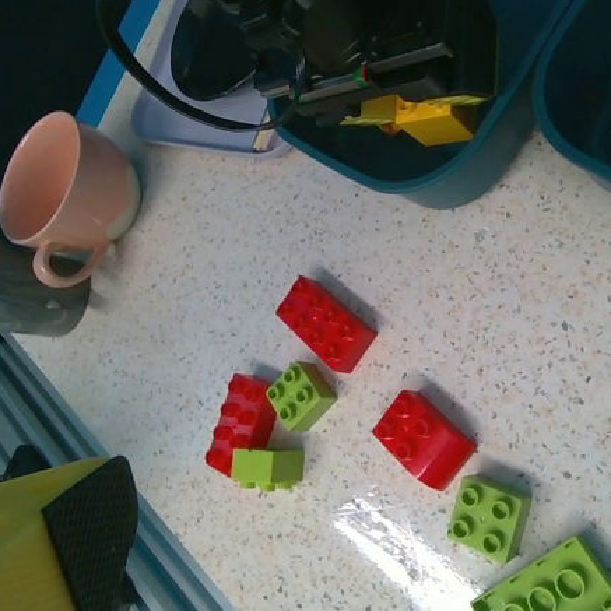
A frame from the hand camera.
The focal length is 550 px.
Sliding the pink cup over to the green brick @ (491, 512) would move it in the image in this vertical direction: down.
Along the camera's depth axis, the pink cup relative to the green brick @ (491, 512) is farther.
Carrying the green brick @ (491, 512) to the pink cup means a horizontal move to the left in the frame.
